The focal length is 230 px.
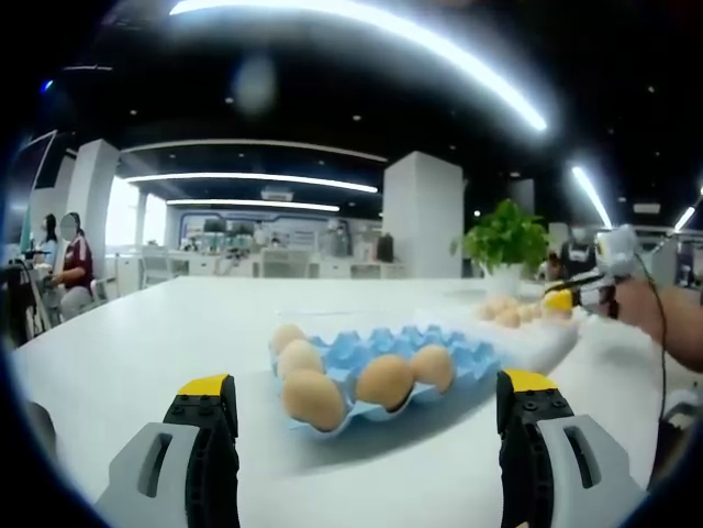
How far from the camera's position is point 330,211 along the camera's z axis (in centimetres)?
575.7

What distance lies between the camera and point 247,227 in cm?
515.4

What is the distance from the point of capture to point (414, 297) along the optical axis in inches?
28.45

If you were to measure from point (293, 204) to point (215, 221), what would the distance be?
2.060 meters

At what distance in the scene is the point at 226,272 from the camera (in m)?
2.289

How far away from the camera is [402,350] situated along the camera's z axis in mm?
239

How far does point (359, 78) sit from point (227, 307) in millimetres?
2621

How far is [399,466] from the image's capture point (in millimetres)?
108

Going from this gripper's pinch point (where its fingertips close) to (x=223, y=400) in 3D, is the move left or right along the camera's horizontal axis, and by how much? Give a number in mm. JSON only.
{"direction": "left", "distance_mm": 61}

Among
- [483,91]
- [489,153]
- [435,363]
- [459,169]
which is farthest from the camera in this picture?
[459,169]

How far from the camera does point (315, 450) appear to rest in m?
0.121

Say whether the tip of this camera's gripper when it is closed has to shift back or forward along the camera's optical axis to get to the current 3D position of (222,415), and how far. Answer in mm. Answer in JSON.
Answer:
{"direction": "back", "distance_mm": 56}

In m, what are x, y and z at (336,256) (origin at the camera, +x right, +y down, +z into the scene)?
(-0.399, -0.163, 3.618)

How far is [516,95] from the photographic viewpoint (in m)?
1.600

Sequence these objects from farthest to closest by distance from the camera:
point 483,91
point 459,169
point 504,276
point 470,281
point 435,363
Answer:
1. point 459,169
2. point 483,91
3. point 470,281
4. point 504,276
5. point 435,363

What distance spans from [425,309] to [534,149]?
12.669ft

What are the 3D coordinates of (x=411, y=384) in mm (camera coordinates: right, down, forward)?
(36, 85, 153)

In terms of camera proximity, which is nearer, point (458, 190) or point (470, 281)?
point (470, 281)

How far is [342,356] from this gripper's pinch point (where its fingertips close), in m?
0.098

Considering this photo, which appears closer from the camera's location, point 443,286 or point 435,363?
point 435,363

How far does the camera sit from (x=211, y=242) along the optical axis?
4863mm

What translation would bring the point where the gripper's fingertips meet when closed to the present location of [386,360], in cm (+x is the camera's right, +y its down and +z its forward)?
(2.0, 1.7, 3.5)

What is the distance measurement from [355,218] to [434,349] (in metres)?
5.951

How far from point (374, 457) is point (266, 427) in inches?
3.29

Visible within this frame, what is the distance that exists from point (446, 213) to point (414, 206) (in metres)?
0.574

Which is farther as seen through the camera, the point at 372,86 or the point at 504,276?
the point at 372,86

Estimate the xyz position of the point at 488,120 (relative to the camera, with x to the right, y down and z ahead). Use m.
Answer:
(1.693, -1.973, 2.341)
